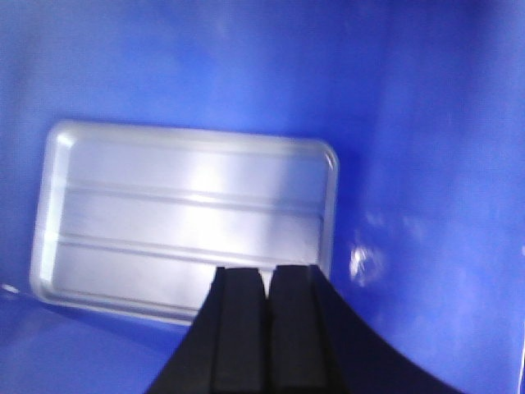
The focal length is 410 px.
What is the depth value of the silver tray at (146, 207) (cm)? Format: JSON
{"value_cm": 31}
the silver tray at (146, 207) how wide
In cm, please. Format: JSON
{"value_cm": 14}
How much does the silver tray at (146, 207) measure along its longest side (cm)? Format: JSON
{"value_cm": 23}
